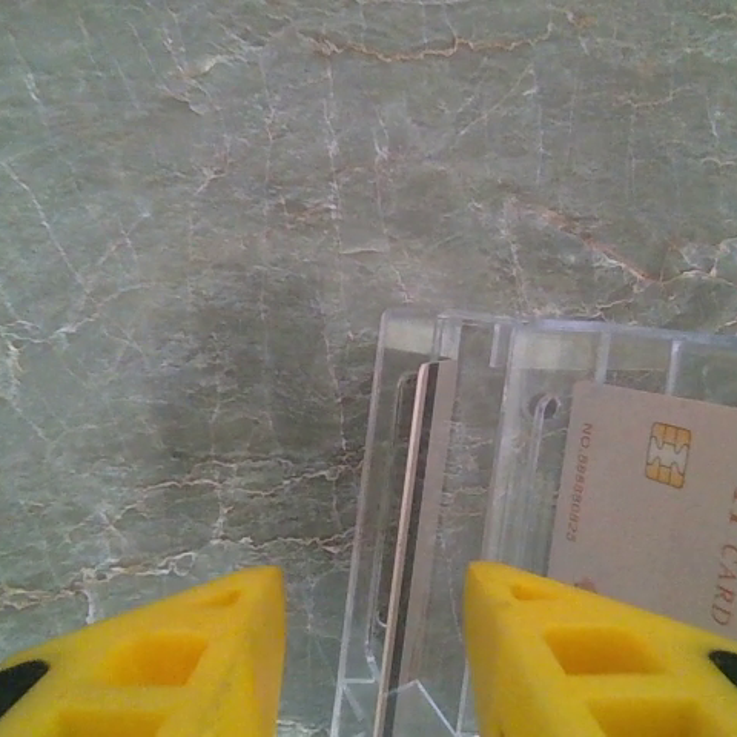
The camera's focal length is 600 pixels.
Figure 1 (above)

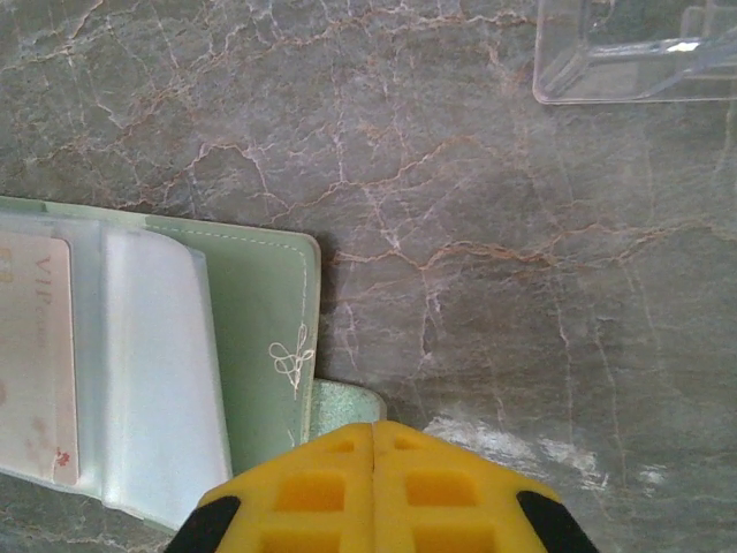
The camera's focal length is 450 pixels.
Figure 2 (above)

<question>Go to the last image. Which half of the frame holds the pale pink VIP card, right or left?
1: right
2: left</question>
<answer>2: left</answer>
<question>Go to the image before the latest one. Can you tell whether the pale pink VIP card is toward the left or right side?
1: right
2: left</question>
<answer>1: right</answer>
